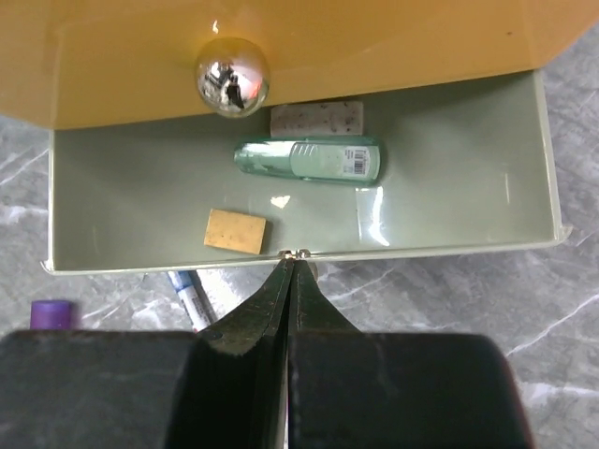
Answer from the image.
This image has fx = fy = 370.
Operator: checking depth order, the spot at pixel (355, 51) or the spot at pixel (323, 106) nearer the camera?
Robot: the spot at pixel (355, 51)
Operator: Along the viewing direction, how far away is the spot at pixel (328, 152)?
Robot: 0.204 metres
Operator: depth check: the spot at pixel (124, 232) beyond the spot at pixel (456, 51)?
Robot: yes
